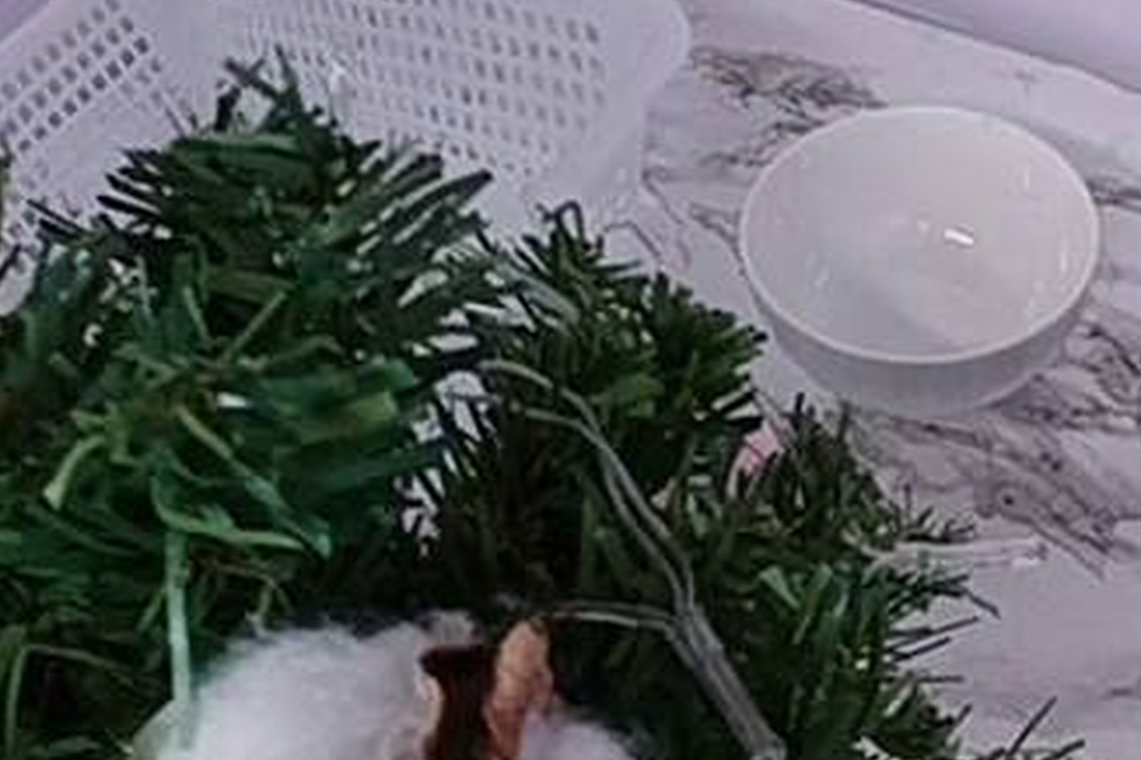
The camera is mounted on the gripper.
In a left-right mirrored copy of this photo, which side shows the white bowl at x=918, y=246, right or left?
left
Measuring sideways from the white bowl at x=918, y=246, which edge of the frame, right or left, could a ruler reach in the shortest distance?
right
